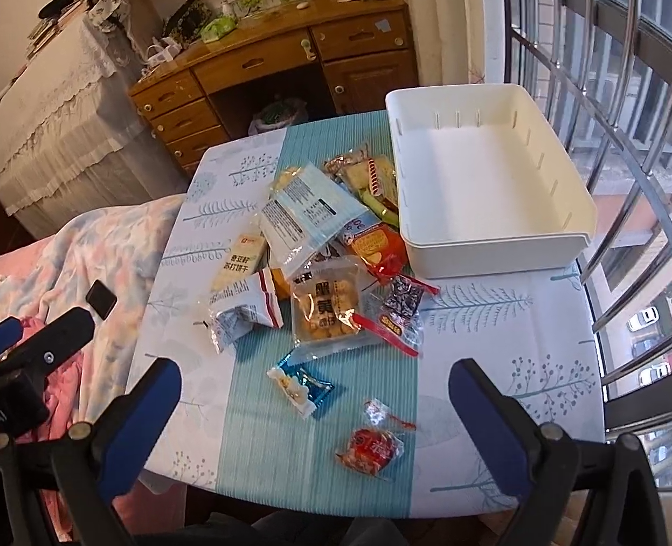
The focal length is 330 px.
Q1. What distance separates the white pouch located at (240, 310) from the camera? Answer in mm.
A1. 381 mm

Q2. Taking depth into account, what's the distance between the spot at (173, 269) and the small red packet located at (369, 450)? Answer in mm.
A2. 426 mm

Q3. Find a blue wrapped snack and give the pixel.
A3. (300, 388)

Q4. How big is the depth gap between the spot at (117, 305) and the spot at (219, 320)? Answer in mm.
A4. 316 mm

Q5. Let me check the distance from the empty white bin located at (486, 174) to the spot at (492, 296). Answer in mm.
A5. 207 mm

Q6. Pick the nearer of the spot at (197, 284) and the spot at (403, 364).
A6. the spot at (403, 364)

